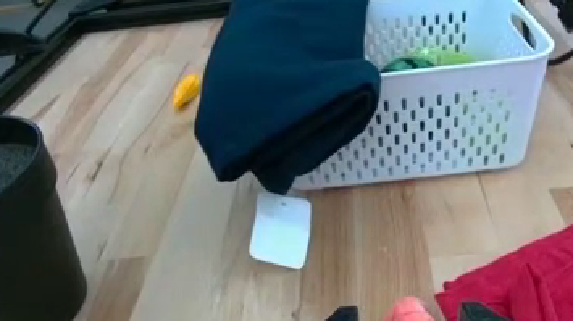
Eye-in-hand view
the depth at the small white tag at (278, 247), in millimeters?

approx. 321 millimeters

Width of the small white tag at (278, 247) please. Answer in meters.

approx. 0.03 meters

